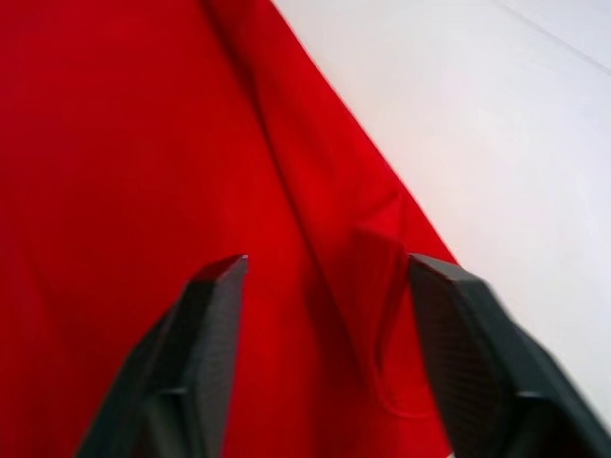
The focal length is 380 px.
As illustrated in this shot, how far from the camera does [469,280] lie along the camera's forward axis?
0.243ft

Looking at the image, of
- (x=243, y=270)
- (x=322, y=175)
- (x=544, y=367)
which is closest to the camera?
(x=544, y=367)

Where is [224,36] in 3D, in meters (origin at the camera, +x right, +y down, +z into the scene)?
(-0.046, -0.107, 0.210)

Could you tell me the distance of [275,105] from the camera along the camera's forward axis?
0.180m

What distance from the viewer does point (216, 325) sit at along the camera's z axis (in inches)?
2.71

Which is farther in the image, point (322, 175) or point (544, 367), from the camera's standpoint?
point (322, 175)

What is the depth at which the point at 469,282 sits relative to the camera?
0.239 feet

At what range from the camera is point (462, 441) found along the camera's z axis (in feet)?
0.222

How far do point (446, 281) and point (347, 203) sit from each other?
7.1 centimetres

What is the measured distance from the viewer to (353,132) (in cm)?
16.6

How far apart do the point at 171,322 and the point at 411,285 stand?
0.189 ft

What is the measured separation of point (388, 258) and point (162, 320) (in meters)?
0.069

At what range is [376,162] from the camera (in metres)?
0.155

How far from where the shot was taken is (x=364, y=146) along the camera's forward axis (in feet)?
0.528

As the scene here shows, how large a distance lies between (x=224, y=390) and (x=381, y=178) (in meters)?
0.102

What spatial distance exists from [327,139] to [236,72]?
7.3cm

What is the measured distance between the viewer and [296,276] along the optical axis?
0.422ft

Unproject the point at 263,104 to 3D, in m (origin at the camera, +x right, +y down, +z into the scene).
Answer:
(-0.021, -0.059, 0.181)

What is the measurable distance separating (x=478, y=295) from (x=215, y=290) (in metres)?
0.050

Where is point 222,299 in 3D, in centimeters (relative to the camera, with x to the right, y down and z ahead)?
(-1.7, 1.5, 7.5)

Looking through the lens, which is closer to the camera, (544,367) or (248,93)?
(544,367)

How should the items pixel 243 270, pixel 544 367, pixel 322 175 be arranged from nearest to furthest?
pixel 544 367
pixel 243 270
pixel 322 175
